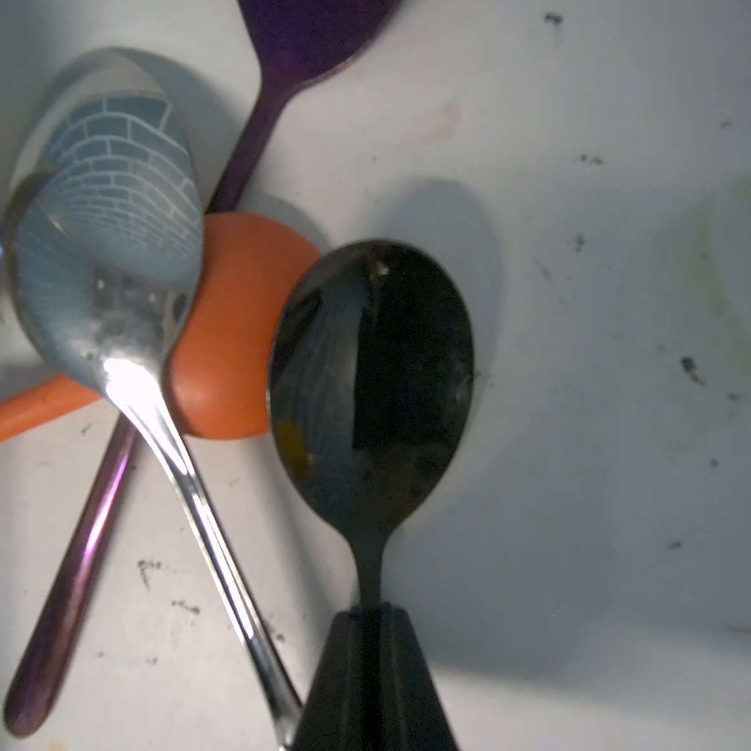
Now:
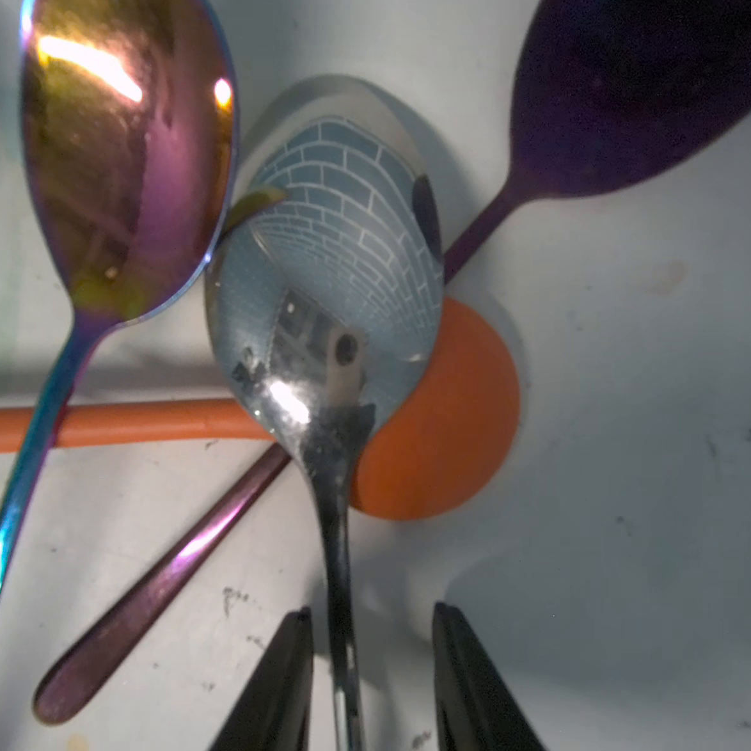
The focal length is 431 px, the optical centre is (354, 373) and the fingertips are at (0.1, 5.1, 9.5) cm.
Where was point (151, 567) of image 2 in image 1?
[63, 560]
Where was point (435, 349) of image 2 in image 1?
[206, 267]
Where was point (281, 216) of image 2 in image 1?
[70, 191]
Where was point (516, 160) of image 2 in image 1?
[264, 64]
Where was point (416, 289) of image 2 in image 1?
[192, 221]
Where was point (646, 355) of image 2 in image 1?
[448, 203]
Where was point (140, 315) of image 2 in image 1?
out of view
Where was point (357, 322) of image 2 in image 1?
[158, 273]
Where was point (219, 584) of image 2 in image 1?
[132, 560]
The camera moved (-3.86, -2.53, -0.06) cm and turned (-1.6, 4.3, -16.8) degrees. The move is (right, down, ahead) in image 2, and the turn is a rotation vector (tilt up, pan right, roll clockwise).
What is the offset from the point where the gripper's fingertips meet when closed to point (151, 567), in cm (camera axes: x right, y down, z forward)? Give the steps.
Same point in image 1: (63, 560)
Lens distortion: small
Corrected for the turn = (63, 560) rotated by (1.6, -4.3, 16.8) degrees = (-27, 456)
Shift in x = -27 - 151 = -178 px
Pixels from centre = -27 - 354 = -381 px
Depth = (focal length * move right - pixels from centre * move ahead) / shift = (431 * (-3.86) - (-381) * (-0.06)) / (-178) = (-1663.66 - 22.86) / (-178) = -1686.52 / (-178) = 9.5 cm
Right of the camera ~ -4.5 cm
Down from the camera ~ 3.9 cm
From the fingertips = (right, down, depth) - fingertips = (-4.5, 3.9, 9.5) - (0.1, 5.1, 9.5) = (-4.6, -1.2, 0.0) cm
Would the fingertips close on that exact spot? maybe
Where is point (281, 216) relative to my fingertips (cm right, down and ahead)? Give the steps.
Same point in image 1: (70, 191)
Lens distortion: small
Corrected for the turn = (70, 191) rotated by (1.6, -4.3, 16.8) degrees = (89, 83)
Shift in x = 89 - 281 = -192 px
Pixels from centre = 89 - 354 = -265 px
Depth = (focal length * move right - pixels from centre * move ahead) / shift = (431 * (-3.86) - (-265) * (-0.06)) / (-192) = (-1663.66 - 15.9) / (-192) = -1679.56 / (-192) = 8.7 cm
Right of the camera ~ -1.5 cm
Down from the camera ~ -3.0 cm
From the fingertips = (right, down, depth) - fingertips = (-1.5, -3.0, 8.7) - (0.1, 5.1, 9.5) = (-1.6, -8.1, -0.8) cm
Would the fingertips close on that exact spot? no
